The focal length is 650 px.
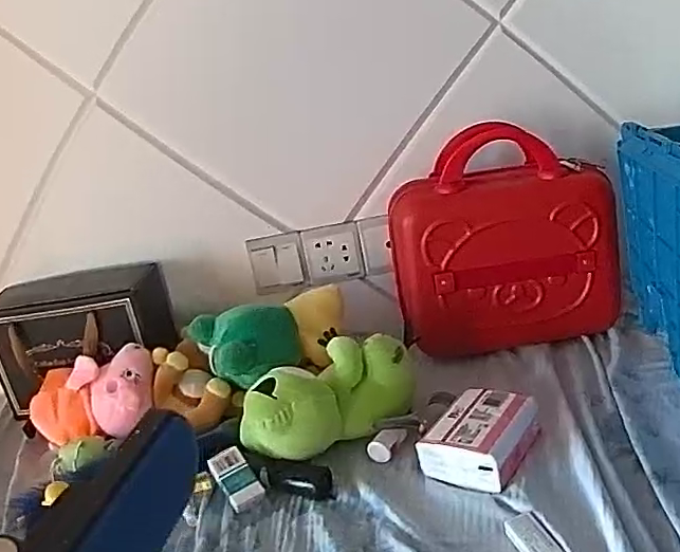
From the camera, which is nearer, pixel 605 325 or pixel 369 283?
pixel 605 325

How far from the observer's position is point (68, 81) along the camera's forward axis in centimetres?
85.6

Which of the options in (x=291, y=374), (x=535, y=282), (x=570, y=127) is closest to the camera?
(x=291, y=374)

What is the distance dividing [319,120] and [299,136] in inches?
1.45

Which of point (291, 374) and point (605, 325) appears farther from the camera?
point (605, 325)

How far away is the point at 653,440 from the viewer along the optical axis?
60.5cm

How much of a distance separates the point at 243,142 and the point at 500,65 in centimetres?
38.1

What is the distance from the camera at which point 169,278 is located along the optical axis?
962mm

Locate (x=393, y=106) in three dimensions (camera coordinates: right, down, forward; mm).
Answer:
(72, -237, 887)

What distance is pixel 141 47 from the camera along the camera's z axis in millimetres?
845

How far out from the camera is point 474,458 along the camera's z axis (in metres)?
0.60

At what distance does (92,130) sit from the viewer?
882 mm

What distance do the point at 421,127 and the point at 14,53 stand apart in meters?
0.62

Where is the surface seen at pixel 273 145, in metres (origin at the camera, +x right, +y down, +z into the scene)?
(-0.096, -0.181, 0.901)

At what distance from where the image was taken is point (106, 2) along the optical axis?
0.82 metres

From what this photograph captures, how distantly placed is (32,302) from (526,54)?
78.8 centimetres

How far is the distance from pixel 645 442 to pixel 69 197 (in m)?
0.83

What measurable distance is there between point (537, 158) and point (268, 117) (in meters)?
0.37

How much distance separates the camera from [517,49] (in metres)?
0.86

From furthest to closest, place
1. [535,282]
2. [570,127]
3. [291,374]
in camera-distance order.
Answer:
[570,127] → [535,282] → [291,374]

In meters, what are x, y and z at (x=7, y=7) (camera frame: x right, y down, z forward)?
(-0.507, -0.375, 0.812)

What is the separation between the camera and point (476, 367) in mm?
822
